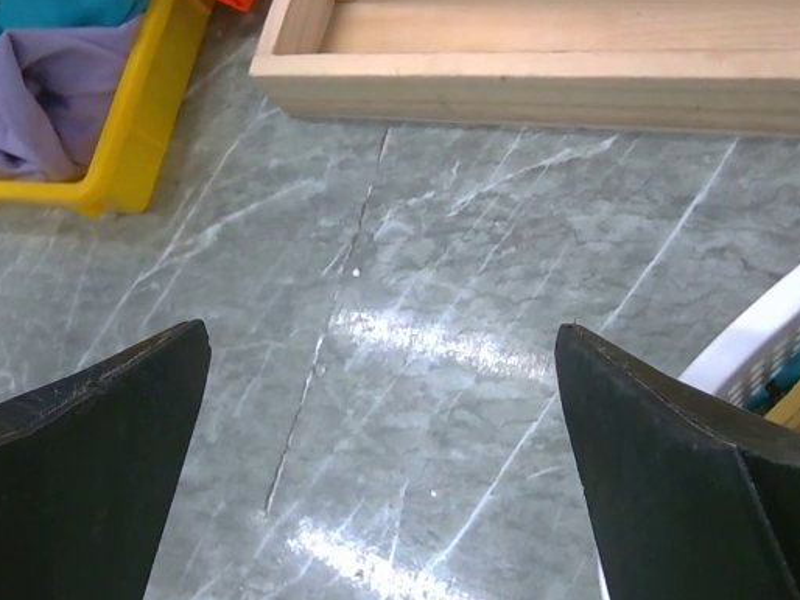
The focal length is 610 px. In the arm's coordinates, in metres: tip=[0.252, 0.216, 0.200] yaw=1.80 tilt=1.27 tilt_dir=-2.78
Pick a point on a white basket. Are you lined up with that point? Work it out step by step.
White basket: pixel (772, 328)
Spot straight below the gripper: (533, 423)
Offset right in the image ~ 0.101 m
Offset up in the image ~ 0.019 m
Image right, in the arm's axes = (cos(yaw), sin(yaw)) = (cos(1.80), sin(1.80)) = (-0.227, 0.974)
Image up, in the arm's axes = (-sin(yaw), cos(yaw)) = (-0.974, -0.227)
Move = offset right * image right + offset up * image up = 0.101 * (-0.227, 0.974) + 0.019 * (-0.974, -0.227) = (-0.041, 0.094) m
Target = tip + move = (0.252, 0.216) + (-0.041, 0.094) = (0.211, 0.310) m
Length of the move = sqrt((-0.041)**2 + 0.094**2) = 0.103 m
Lined up (within 0.02 m)? 0.103 >= 0.02, so no
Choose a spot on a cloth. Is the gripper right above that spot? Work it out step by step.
Cloth: pixel (47, 83)
Spot straight below the gripper: (533, 423)
Offset right in the image ~ -0.297 m
Offset up in the image ~ 0.227 m
Image right, in the arm's axes = (cos(yaw), sin(yaw)) = (cos(1.80), sin(1.80)) = (-0.227, 0.974)
Image up, in the arm's axes = (-sin(yaw), cos(yaw)) = (-0.974, -0.227)
Move = offset right * image right + offset up * image up = -0.297 * (-0.227, 0.974) + 0.227 * (-0.974, -0.227) = (-0.154, -0.341) m
Target = tip + move = (0.252, 0.216) + (-0.154, -0.341) = (0.098, -0.125) m
Length of the move = sqrt((-0.154)**2 + (-0.341)**2) = 0.374 m
Lined up (within 0.02 m)? 0.374 >= 0.02, so no
